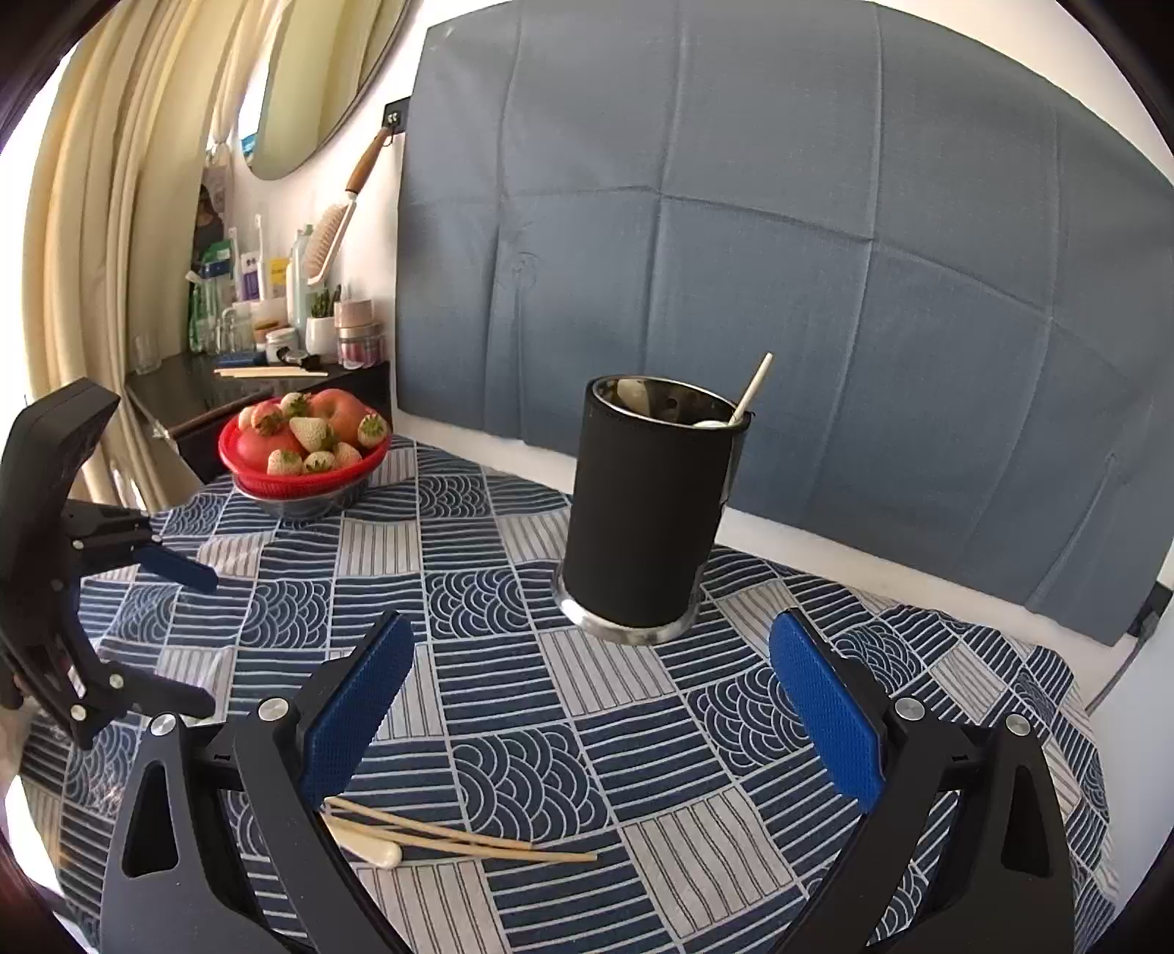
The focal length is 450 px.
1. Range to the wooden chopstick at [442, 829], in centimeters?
About 16.8 centimeters.
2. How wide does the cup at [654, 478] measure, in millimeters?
About 94 millimeters.
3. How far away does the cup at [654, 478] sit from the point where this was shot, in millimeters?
About 252 millimeters.
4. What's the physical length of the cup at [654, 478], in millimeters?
About 193 millimeters.
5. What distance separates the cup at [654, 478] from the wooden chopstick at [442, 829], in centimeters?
About 22.2 centimeters.
